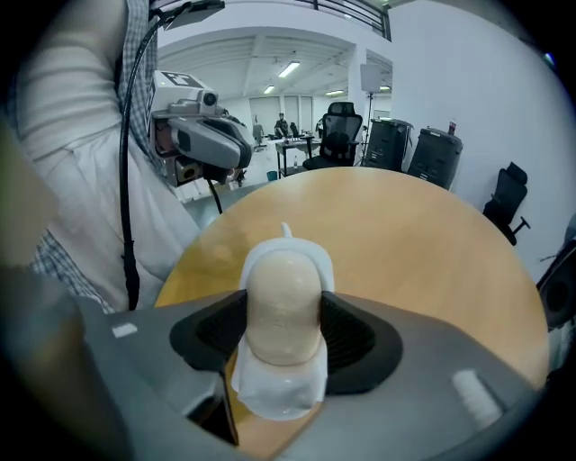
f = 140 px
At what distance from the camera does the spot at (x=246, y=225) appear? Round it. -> Around 24 cm
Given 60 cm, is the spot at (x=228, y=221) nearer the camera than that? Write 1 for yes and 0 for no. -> 1
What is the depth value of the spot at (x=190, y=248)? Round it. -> Around 20 cm
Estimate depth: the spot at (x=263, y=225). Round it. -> Around 24 cm
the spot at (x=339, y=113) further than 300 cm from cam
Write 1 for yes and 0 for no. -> 0
